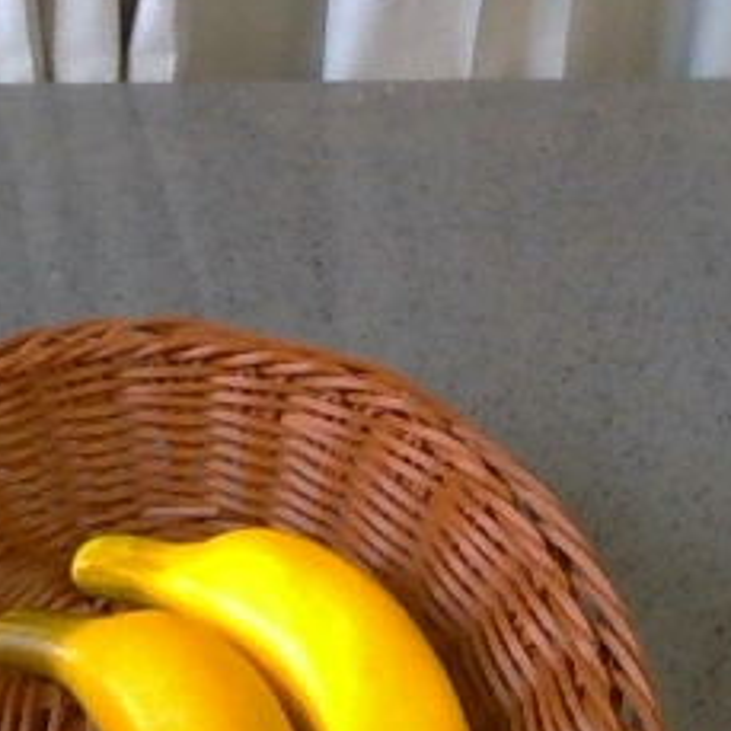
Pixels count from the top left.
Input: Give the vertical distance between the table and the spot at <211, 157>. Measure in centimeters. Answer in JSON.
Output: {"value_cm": 0.0}
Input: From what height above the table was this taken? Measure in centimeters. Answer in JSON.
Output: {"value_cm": 30.6}
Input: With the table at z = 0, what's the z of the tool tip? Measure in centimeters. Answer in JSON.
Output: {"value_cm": 23.3}
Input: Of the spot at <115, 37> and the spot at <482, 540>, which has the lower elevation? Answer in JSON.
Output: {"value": "spot at <115, 37>"}
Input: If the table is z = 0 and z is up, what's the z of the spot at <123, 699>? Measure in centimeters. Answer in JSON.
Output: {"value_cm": 4.0}
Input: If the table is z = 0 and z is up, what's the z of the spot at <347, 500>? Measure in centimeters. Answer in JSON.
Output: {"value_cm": 3.3}
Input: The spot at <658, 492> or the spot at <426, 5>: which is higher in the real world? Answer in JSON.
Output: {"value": "spot at <426, 5>"}
